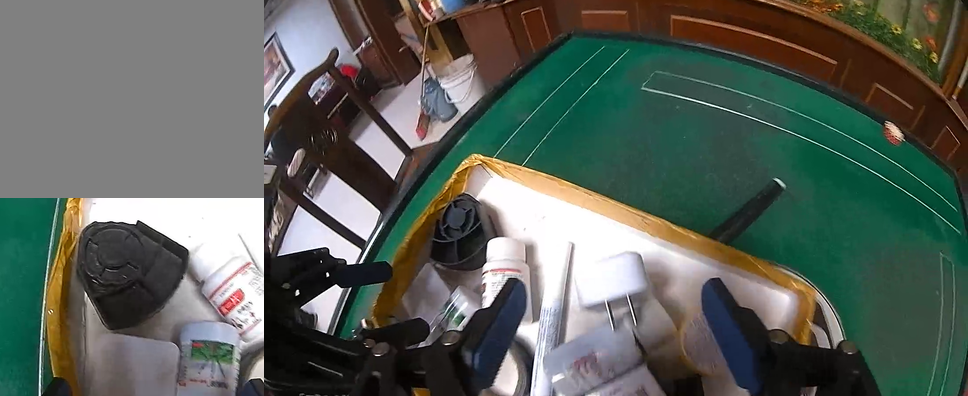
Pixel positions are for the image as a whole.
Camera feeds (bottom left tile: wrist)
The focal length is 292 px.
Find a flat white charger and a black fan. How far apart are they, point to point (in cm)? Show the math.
Flat white charger: at (133, 381), depth ≈ 14.8 cm
Black fan: at (128, 276), depth ≈ 16.1 cm
Difference across the image ≈ 5.6 cm
Depth difference = 16.1 − 14.8 = 1.3 cm
Distance = √(difference across the image² + depth difference²) = √(5.6² + 1.3²) = 5.7 cm
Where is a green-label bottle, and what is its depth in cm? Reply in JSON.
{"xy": [203, 381], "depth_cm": 14.3}
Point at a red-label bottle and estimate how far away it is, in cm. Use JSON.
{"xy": [233, 286], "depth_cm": 15.7}
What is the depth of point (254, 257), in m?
0.199
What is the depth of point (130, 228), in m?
0.170
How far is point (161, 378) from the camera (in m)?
0.148
